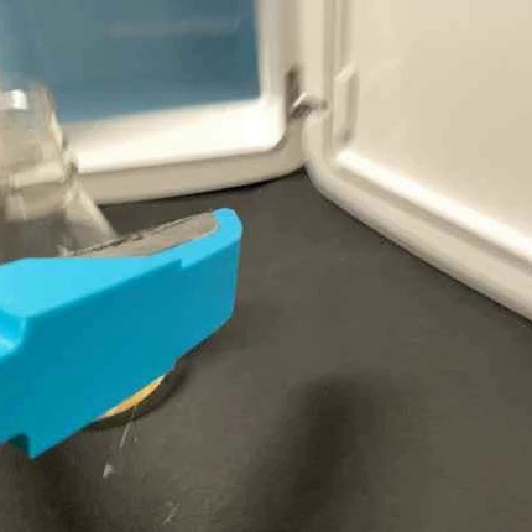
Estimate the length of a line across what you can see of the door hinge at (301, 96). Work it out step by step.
Physical size ≈ 3.1 cm
Opposite edges: (290, 69), (308, 112)
Size in pixels = sqrt((308 - 290)^2 + (112 - 69)^2) = 47 px
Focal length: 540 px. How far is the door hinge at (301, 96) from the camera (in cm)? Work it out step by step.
Distance from the camera = focal length * physical size / size in pixels = 540 * 3.1 / 47 = 35.6 cm
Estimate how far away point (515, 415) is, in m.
0.217
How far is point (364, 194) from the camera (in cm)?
32.4
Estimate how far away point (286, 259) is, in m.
0.316
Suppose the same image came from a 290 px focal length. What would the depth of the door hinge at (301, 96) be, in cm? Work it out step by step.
Distance from the camera = focal length * physical size / size in pixels = 290 * 3.1 / 47 = 19.1 cm
